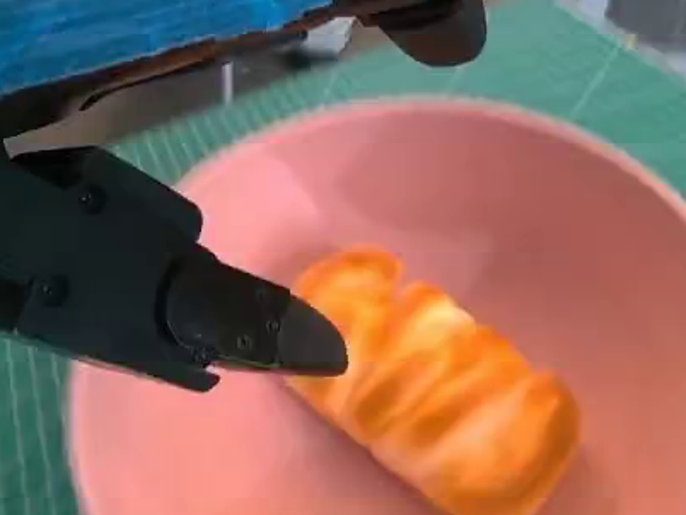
camera depth of the bread seen at (446,394): 21.8 cm
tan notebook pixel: not in view
the spot at pixel (118,462) distance to camera: 18.7 cm
range to the pink bowl seen at (659,285): 22.2 cm
the spot at pixel (400,362) depth from viewpoint: 22.7 cm
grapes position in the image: not in frame
